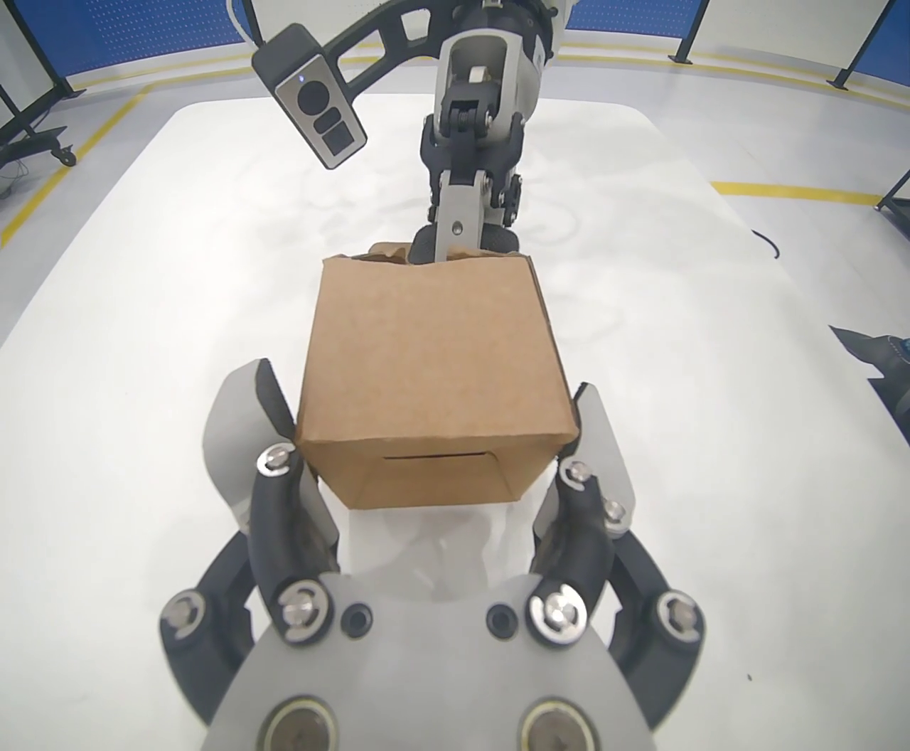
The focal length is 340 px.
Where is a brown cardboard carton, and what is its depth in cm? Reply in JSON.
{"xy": [434, 395], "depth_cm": 9.6}
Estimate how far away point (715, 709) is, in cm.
12.1
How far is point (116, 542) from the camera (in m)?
0.15
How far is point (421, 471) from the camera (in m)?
0.11
